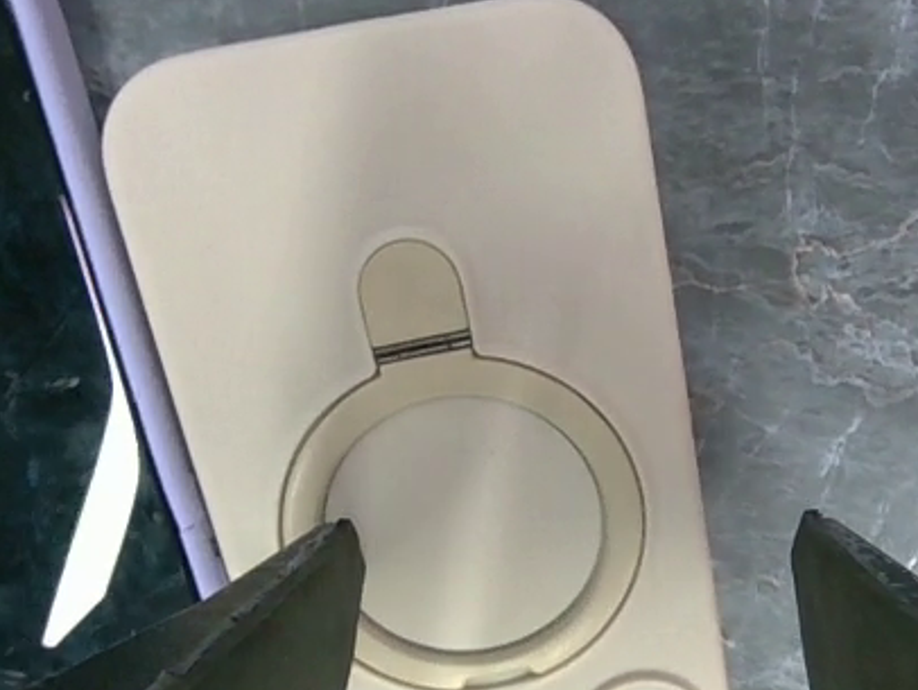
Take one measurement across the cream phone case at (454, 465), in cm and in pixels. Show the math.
True span: about 7.5 cm
Opposite edges: (212, 520), (689, 412)
Apparent span = sqrt((689 - 212)^2 + (520 - 412)^2) = 489 px
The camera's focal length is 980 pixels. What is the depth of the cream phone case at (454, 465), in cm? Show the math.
Distance from the camera = focal length * true span / apparent span = 980 * 7.5 / 489 = 15.0 cm
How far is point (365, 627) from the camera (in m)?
0.155
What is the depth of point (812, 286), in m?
0.159
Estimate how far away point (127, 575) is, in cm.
14.9
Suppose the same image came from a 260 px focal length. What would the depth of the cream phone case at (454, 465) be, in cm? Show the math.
Distance from the camera = focal length * true span / apparent span = 260 * 7.5 / 489 = 4.0 cm
